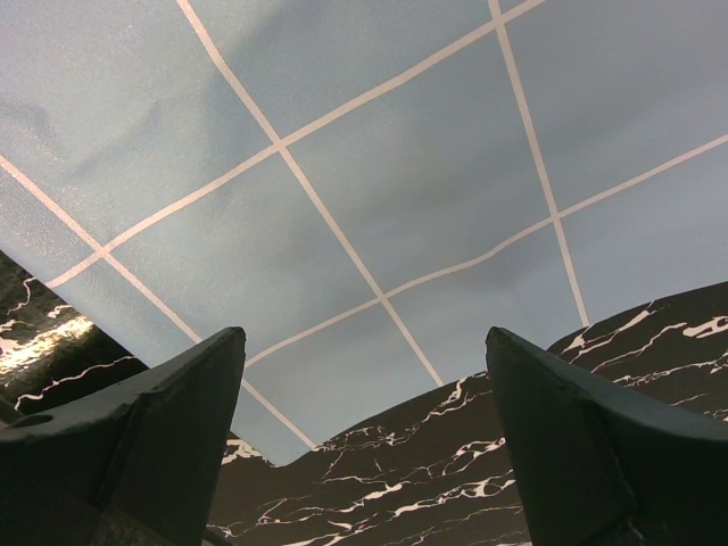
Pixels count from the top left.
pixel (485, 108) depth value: 6.2 in
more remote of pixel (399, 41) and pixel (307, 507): Pixel (307, 507)
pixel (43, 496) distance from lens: 2.3 in
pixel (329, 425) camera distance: 10.2 in
